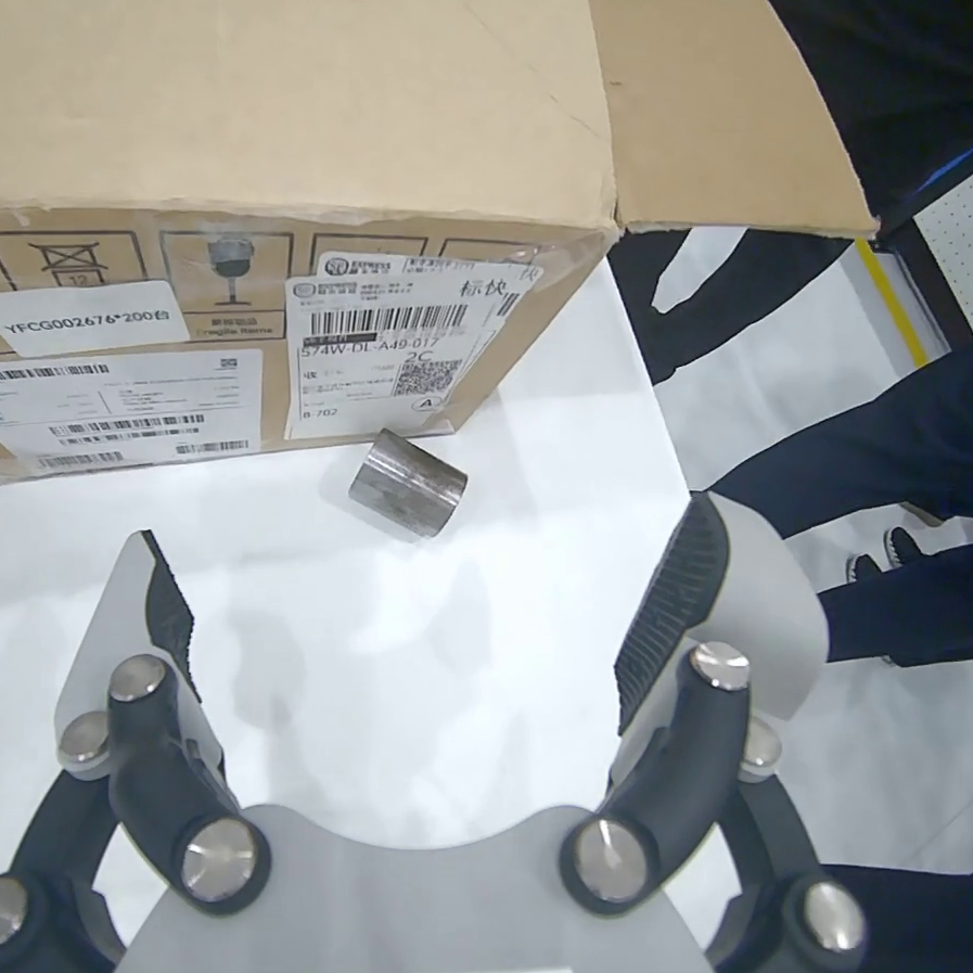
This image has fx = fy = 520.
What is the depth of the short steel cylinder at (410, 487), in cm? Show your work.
Physical span: about 4.8 cm
Edge pixels: (365, 461), (453, 512)
Span in the image = sqrt((453 - 365)^2 + (512 - 461)^2) = 102 px
Distance = focal length * physical span / span in the image = 520 * 4.8 / 102 = 24.5 cm
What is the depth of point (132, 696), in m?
0.076
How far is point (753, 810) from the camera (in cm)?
7.5
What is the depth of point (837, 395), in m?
1.420
